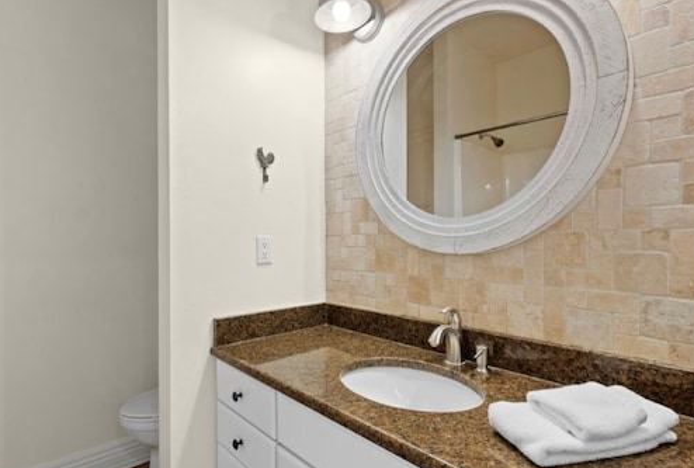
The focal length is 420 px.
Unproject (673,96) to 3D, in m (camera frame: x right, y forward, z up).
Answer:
(0.72, 0.97, 0.30)

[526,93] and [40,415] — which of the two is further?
[40,415]

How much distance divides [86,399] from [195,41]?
1720mm

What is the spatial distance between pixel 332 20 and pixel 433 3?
1.20ft

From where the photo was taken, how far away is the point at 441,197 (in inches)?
56.0

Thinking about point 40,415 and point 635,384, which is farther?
point 40,415

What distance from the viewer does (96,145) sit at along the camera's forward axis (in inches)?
79.2

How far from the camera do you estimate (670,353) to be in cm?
96

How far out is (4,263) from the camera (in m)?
1.74

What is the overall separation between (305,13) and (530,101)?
41.4 inches

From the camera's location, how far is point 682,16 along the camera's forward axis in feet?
3.17

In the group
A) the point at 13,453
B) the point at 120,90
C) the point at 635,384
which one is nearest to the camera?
the point at 635,384

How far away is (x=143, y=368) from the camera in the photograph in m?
2.15

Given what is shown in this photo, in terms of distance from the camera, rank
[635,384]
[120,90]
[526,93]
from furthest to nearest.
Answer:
[120,90] → [526,93] → [635,384]

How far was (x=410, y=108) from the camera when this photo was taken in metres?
1.54

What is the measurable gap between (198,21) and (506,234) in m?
1.24

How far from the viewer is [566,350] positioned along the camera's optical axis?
1112 mm

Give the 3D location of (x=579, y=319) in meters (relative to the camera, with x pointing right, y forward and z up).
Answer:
(0.60, 1.10, -0.22)

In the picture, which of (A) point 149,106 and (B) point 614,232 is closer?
(B) point 614,232

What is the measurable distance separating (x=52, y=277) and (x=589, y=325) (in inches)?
83.4

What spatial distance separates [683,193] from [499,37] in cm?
66

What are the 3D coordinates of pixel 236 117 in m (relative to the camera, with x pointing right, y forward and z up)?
(-0.41, 1.55, 0.43)

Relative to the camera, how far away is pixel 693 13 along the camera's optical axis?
0.96m
